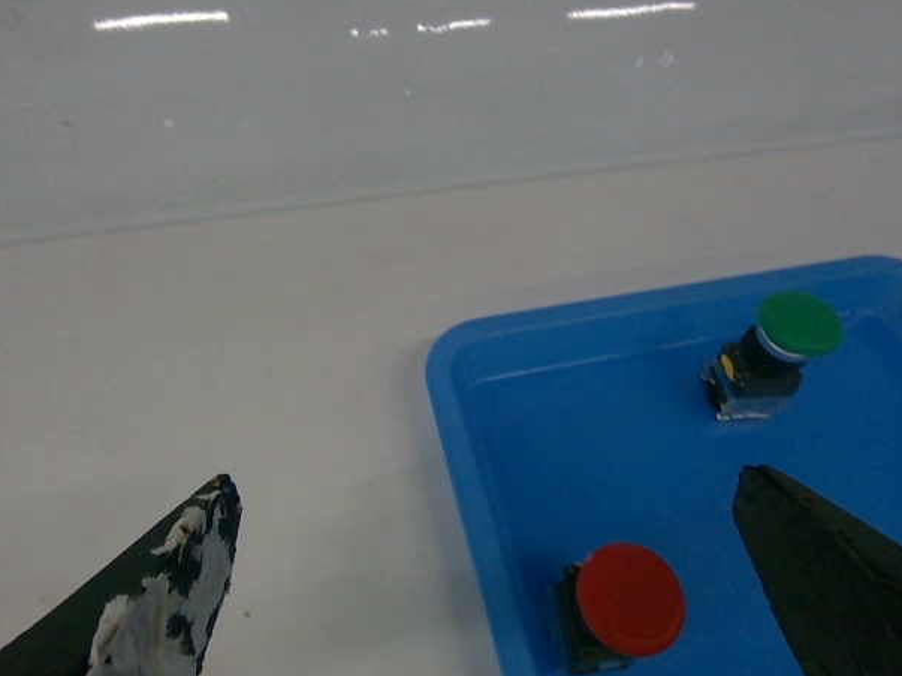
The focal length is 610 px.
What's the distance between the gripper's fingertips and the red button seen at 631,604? 141 millimetres
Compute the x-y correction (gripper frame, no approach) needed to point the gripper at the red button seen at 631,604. right by 58 millimetres, down by 112 millimetres
